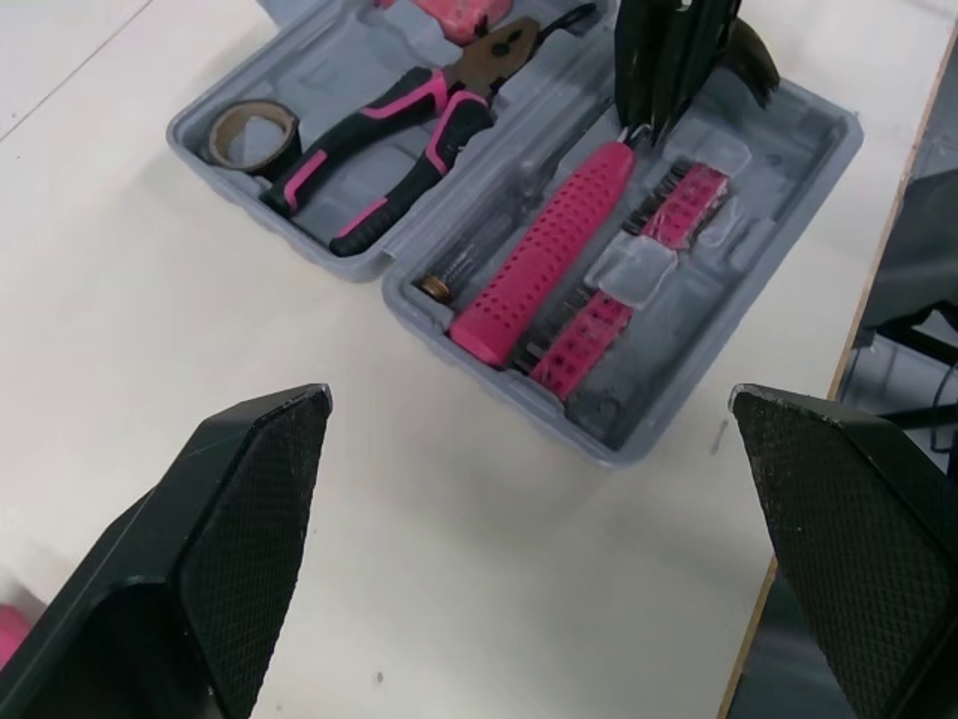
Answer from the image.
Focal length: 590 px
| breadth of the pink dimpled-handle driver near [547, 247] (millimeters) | 23 |
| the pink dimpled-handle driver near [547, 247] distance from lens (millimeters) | 237 |
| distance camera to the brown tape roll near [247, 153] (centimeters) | 26.6 |
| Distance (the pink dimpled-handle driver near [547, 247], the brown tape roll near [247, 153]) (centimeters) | 14.4 |
